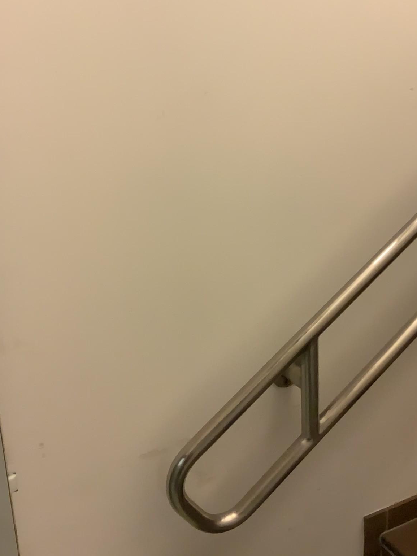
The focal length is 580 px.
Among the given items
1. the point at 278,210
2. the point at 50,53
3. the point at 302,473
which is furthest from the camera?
the point at 302,473

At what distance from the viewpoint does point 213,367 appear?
1.10 metres

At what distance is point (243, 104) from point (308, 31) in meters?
0.18

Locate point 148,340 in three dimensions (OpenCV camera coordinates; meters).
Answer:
(-0.11, 0.11, 1.03)

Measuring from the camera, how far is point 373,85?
1.10 m

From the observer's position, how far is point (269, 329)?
1.13 meters

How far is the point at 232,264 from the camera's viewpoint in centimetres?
106

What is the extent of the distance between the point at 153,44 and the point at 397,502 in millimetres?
1169

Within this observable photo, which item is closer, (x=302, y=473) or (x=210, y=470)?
(x=210, y=470)

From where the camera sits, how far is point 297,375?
1.12m

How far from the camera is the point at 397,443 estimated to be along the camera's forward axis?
136 cm

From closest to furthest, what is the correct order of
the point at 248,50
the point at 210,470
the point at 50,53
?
the point at 50,53 → the point at 248,50 → the point at 210,470

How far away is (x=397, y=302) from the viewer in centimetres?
126

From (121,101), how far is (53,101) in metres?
0.10

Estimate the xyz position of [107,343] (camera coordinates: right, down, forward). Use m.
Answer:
(-0.17, 0.11, 1.00)

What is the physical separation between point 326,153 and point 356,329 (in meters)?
0.38

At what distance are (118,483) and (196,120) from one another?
660 millimetres

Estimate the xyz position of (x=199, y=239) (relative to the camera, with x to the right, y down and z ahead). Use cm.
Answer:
(-2, -7, 102)

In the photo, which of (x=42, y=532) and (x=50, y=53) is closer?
(x=50, y=53)

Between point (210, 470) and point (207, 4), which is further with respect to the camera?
point (210, 470)

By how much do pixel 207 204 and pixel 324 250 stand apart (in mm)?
276

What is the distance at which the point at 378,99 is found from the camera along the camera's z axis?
1111 millimetres

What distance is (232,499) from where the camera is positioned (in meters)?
1.18
